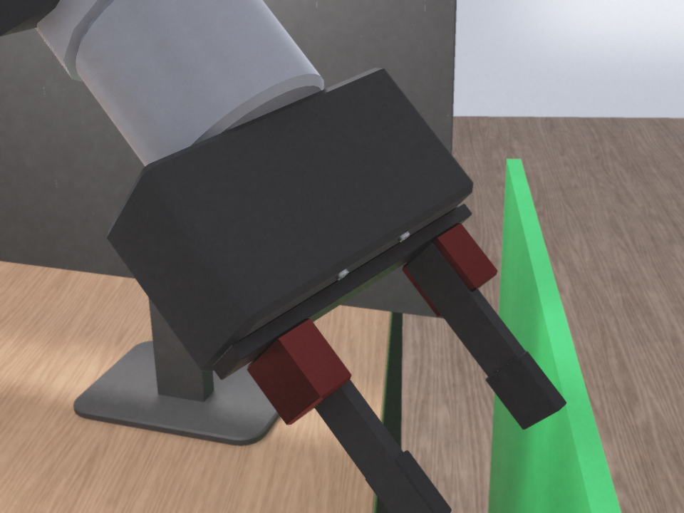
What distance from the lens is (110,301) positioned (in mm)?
1312

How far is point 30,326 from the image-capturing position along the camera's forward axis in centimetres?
124.5

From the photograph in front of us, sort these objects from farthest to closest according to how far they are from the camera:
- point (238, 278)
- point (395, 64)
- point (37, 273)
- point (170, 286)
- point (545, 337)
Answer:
point (37, 273) → point (545, 337) → point (395, 64) → point (170, 286) → point (238, 278)

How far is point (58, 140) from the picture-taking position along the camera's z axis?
1.017 m

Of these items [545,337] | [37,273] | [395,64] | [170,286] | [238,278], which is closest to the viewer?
[238,278]

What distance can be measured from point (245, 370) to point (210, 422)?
0.360 feet

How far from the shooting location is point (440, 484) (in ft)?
6.849

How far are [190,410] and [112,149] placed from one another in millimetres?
281

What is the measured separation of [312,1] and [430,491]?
24.93 inches

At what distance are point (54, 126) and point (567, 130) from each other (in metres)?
3.913

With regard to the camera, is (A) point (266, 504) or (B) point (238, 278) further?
(A) point (266, 504)

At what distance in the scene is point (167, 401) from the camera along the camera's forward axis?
105.2cm

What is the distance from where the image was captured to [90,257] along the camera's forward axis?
105.9 cm

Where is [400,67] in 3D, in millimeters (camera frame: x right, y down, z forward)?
(52, -167, 873)

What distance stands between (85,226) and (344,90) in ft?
2.383

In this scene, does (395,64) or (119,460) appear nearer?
(395,64)

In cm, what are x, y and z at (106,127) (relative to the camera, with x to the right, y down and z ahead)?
(-23.7, -12.9, 99.3)

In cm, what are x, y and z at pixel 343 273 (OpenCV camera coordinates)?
(0.0, 0.6, 33.8)

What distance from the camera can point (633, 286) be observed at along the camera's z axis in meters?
3.004

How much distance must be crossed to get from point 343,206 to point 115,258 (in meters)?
0.743

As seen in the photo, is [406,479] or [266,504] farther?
[266,504]

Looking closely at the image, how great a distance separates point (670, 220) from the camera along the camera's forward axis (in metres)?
3.524

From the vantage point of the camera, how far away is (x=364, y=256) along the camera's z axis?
1.128ft
